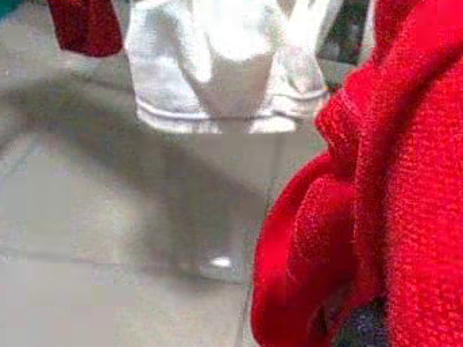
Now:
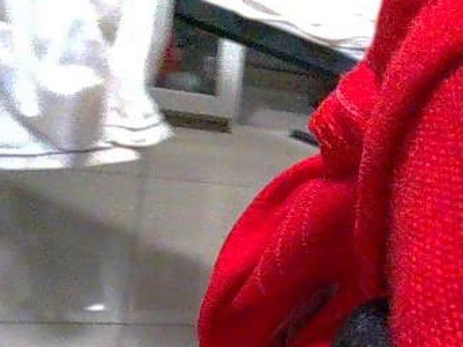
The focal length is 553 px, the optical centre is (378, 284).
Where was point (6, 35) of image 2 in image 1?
[189, 0]
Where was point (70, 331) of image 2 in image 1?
[202, 284]
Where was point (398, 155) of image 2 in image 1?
on the gripper
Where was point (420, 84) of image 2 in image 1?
on the gripper
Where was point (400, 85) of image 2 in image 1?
on the gripper
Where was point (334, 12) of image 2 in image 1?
out of view
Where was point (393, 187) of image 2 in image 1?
on the gripper
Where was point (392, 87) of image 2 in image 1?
on the gripper
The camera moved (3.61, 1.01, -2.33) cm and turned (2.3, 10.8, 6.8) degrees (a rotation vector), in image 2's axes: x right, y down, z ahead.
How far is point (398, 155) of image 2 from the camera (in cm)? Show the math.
Same point in image 1: it moves with the camera, so can't triangulate
Depth ≈ 6.7 cm
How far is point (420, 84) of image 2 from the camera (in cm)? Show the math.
Same point in image 1: it moves with the camera, so can't triangulate
Depth ≈ 6.3 cm
